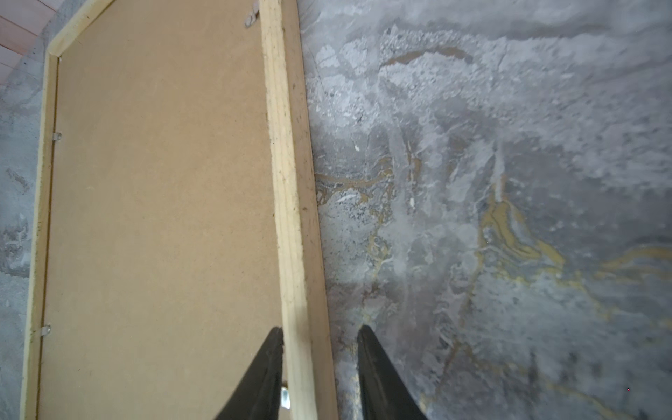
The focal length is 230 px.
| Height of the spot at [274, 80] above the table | 1.8 cm. |
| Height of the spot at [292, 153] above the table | 1.8 cm. |
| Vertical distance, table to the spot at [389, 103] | 0.0 cm. |
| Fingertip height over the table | 2.5 cm. |
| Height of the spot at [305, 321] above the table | 1.8 cm. |
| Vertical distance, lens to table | 11.4 cm. |
